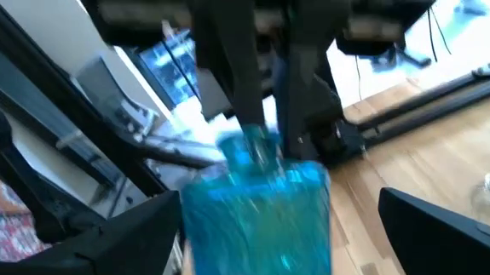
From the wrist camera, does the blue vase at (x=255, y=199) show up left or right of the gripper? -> left
